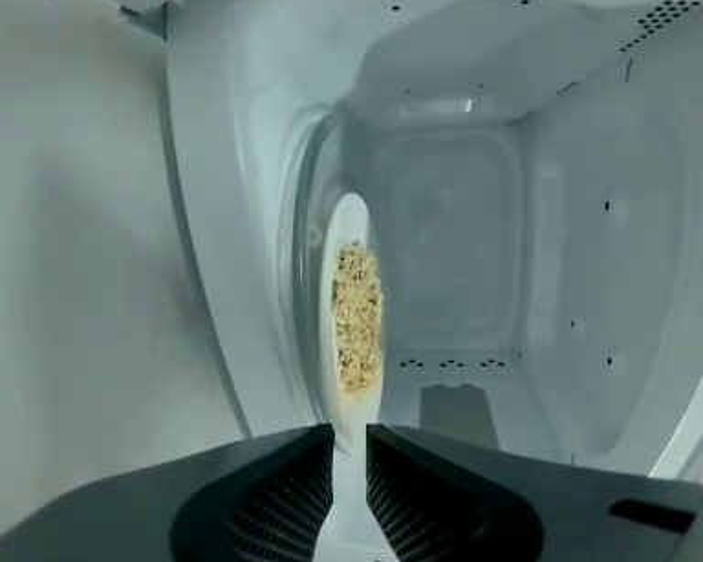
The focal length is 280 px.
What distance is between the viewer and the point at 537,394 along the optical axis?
0.847ft

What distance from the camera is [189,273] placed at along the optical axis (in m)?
0.11

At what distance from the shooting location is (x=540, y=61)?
0.470ft

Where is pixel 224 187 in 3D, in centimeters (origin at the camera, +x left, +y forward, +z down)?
(4.6, 9.3, -3.4)

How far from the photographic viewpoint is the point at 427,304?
331mm

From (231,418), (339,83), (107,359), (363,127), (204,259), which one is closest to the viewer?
(107,359)

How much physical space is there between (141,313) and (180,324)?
0.068 feet

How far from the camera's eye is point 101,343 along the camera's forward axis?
7.3 cm

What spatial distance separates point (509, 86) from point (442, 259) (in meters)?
0.19

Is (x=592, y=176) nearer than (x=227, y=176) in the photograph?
No

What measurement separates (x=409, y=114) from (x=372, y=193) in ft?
0.30

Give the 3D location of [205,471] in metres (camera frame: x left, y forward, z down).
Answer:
(0.040, 0.062, 0.053)

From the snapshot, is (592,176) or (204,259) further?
(592,176)

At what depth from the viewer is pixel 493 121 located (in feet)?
0.85

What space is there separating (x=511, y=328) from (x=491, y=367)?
0.187 feet

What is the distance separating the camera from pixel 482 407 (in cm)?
25.9

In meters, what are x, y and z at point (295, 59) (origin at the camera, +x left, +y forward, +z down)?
(0.026, 0.110, -0.105)

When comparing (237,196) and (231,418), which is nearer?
(237,196)

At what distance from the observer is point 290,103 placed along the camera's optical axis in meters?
0.12

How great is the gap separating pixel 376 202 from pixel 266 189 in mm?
200

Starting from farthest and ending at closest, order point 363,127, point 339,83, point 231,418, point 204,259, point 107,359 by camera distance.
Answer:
1. point 363,127
2. point 339,83
3. point 231,418
4. point 204,259
5. point 107,359

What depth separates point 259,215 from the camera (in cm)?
9.9

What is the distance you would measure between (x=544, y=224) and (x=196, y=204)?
0.30 meters
